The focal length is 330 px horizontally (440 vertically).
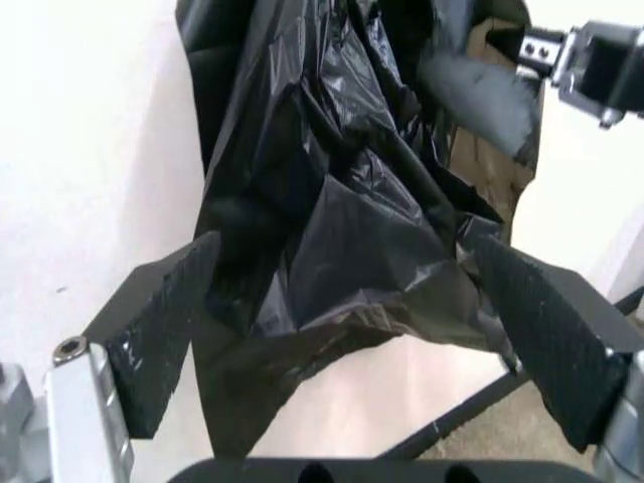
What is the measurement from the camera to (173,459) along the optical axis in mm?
432

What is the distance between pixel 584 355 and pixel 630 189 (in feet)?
2.83

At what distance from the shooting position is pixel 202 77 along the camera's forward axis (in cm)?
22.5

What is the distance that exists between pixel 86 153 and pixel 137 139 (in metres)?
0.04

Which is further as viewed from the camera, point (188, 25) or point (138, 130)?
point (138, 130)

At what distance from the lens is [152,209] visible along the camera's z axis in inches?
12.43

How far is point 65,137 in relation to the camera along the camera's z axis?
268 mm

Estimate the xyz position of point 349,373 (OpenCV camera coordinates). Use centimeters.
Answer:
(4.8, 15.6, 52.0)

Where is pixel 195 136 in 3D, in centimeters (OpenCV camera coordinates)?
(-11.8, -7.7, 30.9)

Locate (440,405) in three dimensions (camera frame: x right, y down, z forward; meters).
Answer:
(0.251, 0.251, 0.674)

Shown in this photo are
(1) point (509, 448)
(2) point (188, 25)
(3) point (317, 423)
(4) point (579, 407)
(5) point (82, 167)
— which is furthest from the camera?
(1) point (509, 448)

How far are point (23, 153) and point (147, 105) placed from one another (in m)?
0.10

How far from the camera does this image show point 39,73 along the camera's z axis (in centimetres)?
24.8

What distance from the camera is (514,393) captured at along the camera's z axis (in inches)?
30.86

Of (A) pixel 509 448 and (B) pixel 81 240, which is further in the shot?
(A) pixel 509 448

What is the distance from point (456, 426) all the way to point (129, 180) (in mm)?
722

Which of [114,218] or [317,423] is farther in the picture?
[317,423]

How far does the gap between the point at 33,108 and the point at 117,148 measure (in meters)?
0.06

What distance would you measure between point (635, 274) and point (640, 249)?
7.1 centimetres

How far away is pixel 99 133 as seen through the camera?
0.28 meters

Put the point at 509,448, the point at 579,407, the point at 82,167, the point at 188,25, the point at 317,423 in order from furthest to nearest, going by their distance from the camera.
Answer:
the point at 509,448 > the point at 317,423 > the point at 82,167 > the point at 188,25 > the point at 579,407

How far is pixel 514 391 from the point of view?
788mm

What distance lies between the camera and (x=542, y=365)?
0.09 m
